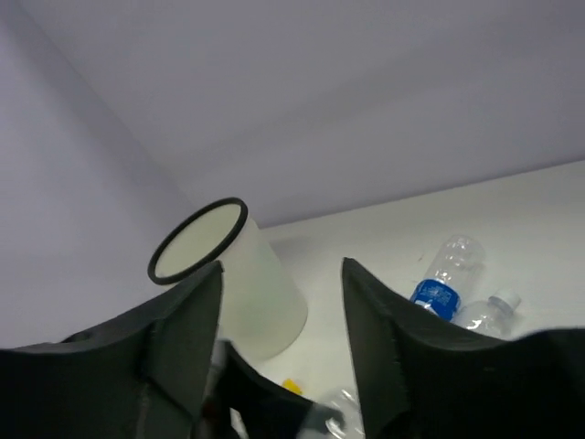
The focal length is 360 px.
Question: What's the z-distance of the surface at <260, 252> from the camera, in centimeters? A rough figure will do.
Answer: 58

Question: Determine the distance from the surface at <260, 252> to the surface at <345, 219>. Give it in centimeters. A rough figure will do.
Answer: 33

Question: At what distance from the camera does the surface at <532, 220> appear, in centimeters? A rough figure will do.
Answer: 58

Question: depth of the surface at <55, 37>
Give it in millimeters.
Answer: 853

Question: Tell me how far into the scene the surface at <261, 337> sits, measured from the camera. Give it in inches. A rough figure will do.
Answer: 24

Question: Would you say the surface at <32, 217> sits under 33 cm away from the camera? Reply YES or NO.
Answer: NO

